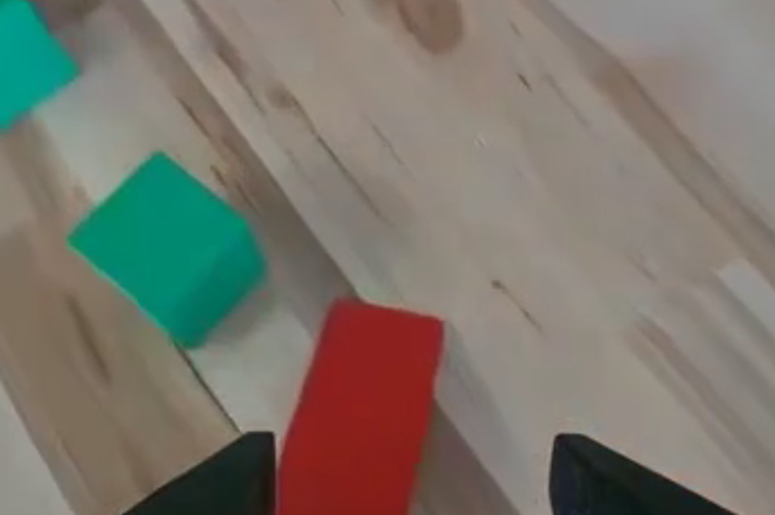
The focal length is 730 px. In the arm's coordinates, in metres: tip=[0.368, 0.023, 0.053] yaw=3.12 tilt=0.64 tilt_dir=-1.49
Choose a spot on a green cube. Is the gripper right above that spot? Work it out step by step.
Green cube: at (168, 247)
Going straight down, the gripper lands at: (423, 504)
Error right in the image ≈ -0.056 m
Error up in the image ≈ 0.055 m
Image right, in the arm's axes = (cos(yaw), sin(yaw)) = (cos(3.12), sin(3.12)) = (-1.000, 0.022)
Image up, in the arm's axes = (-sin(yaw), cos(yaw)) = (-0.022, -1.000)
Move = error right · image right + error up · image up = -0.056 · (-1.000, 0.022) + 0.055 · (-0.022, -1.000) = (0.055, -0.056) m
Goal = tip + move = (0.368, 0.023) + (0.055, -0.056) = (0.423, -0.033) m
Length of the move = √(0.055² + (-0.056)²) = 0.078 m
Lined up (within 0.02 m)? 0.078 ≥ 0.02, so no
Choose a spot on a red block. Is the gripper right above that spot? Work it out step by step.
Red block: at (360, 428)
Going straight down, the gripper lands at: (423, 504)
Error right in the image ≈ -0.013 m
Error up in the image ≈ 0.016 m
Image right, in the arm's axes = (cos(yaw), sin(yaw)) = (cos(3.12), sin(3.12)) = (-1.000, 0.022)
Image up, in the arm's axes = (-sin(yaw), cos(yaw)) = (-0.022, -1.000)
Move = error right · image right + error up · image up = -0.013 · (-1.000, 0.022) + 0.016 · (-0.022, -1.000) = (0.013, -0.016) m
Goal = tip + move = (0.368, 0.023) + (0.013, -0.016) = (0.381, 0.007) m
Length of the move = √(0.013² + (-0.016)²) = 0.021 m
Lined up (within 0.02 m)? 0.021 ≥ 0.02, so no
